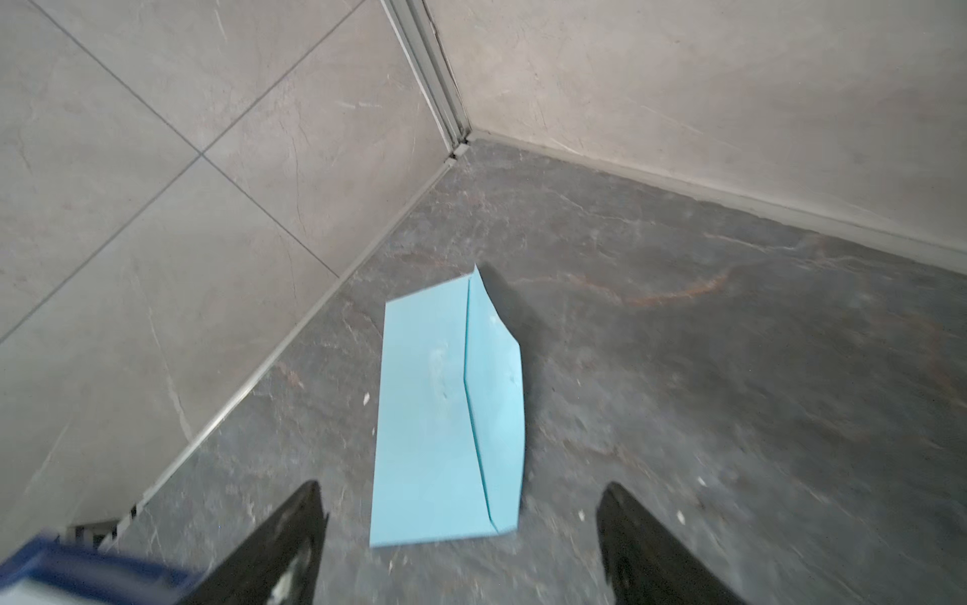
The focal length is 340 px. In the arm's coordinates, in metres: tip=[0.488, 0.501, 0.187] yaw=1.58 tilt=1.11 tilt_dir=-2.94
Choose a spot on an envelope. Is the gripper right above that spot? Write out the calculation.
Envelope: pixel (448, 475)
Spot straight below the gripper: (554, 529)
Gap right in the picture ≈ -0.078 m
Gap up in the picture ≈ 0.036 m
Picture right, in the arm's axes = (cos(yaw), sin(yaw)) = (cos(1.58), sin(1.58)) = (-0.009, 1.000)
Picture up, in the arm's axes = (-sin(yaw), cos(yaw)) = (-1.000, -0.009)
Move = gap right * picture right + gap up * picture up = -0.078 * (-0.009, 1.000) + 0.036 * (-1.000, -0.009) = (-0.035, -0.078) m
New position = tip + move = (0.488, 0.501) + (-0.035, -0.078) = (0.453, 0.423) m
Distance to move = sqrt((-0.035)^2 + (-0.078)^2) = 0.085 m
Lined up (within 0.02 m)? 0.085 >= 0.02, so no
